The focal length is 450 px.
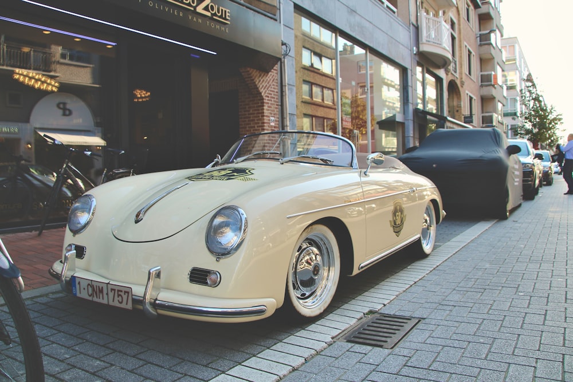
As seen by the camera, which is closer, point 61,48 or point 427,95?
point 61,48

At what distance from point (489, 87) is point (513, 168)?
101 feet

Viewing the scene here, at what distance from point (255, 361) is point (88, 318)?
1.36m

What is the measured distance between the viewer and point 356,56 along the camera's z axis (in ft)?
46.5

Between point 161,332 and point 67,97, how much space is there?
554cm

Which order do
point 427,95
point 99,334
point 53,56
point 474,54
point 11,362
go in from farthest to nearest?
point 474,54, point 427,95, point 53,56, point 99,334, point 11,362

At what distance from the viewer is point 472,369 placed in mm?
2363

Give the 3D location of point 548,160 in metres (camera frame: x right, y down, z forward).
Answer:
(11.37, -1.32, 19.59)

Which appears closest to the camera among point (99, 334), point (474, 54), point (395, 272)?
point (99, 334)

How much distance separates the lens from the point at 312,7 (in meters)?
11.4

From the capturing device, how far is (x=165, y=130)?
28.1 feet

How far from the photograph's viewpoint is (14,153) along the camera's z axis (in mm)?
6434

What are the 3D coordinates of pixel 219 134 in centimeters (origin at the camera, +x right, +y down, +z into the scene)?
(-159, -133, 1065)

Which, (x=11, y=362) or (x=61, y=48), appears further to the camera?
(x=61, y=48)

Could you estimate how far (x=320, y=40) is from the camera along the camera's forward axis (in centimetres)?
1199

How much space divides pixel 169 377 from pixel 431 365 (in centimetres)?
138

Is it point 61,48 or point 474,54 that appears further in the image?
point 474,54

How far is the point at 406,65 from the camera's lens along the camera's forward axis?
18.0m

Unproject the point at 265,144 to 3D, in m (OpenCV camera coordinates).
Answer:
(-0.21, -0.44, 4.32)

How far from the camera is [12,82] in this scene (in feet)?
21.3

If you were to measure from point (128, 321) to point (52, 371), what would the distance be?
0.74 m

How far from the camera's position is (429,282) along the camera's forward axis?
412 centimetres

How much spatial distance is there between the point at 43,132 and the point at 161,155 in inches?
85.7
